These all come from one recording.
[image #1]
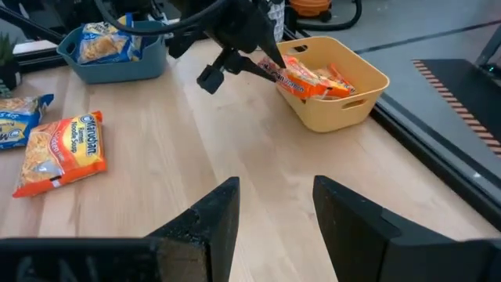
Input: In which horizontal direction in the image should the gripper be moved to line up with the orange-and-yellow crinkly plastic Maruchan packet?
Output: Left.
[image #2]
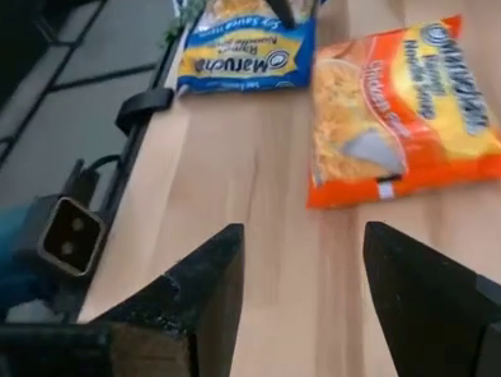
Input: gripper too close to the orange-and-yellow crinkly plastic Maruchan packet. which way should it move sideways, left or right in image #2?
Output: Left.
